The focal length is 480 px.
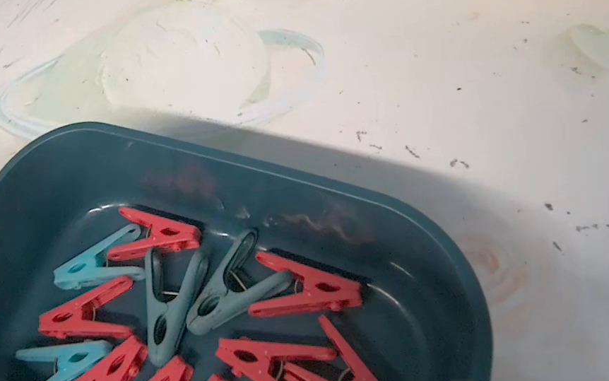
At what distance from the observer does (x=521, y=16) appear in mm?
338

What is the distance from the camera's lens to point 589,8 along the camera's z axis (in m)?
0.335

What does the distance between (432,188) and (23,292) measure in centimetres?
24.7

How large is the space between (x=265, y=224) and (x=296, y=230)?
2.0 centimetres

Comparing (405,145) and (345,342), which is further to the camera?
(405,145)

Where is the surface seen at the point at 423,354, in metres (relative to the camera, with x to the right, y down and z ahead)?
(0.051, 0.070, 0.248)

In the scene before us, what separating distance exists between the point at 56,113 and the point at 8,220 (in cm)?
12.7

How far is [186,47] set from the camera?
0.365m

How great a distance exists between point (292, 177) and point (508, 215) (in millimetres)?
123

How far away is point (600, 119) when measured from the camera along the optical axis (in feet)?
0.977

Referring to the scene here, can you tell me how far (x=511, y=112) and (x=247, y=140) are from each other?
0.512 feet

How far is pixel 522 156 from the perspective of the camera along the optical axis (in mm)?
292

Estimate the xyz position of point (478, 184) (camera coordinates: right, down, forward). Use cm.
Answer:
(9.0, -0.5, 28.7)

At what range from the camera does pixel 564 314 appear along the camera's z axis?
255mm

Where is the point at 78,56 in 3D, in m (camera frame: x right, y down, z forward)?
(-0.196, -0.108, 0.376)

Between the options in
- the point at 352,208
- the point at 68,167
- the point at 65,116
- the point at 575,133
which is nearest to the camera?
the point at 352,208

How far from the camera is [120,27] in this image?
1.269 feet

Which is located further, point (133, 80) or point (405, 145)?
point (133, 80)

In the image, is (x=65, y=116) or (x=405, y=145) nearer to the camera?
(x=405, y=145)

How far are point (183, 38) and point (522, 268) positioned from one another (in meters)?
0.271

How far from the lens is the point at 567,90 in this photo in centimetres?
30.9

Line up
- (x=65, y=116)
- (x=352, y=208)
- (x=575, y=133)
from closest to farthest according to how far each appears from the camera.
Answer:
(x=352, y=208)
(x=575, y=133)
(x=65, y=116)

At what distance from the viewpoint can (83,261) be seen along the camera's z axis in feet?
0.891
